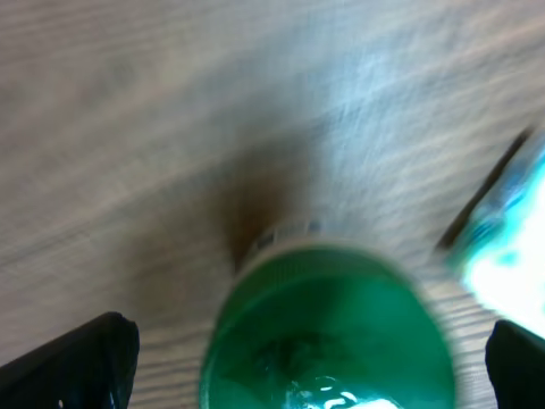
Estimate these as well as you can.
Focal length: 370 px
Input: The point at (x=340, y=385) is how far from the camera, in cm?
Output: Roughly 8.5 cm.
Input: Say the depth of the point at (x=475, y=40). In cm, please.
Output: Its depth is about 15.0 cm.
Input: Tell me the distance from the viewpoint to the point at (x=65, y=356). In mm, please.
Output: About 76 mm from the camera.
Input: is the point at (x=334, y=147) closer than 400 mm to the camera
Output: Yes.
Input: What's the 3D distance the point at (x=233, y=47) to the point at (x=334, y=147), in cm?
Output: Approximately 6.1 cm.
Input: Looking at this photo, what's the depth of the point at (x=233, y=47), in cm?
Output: Depth: 15.9 cm.
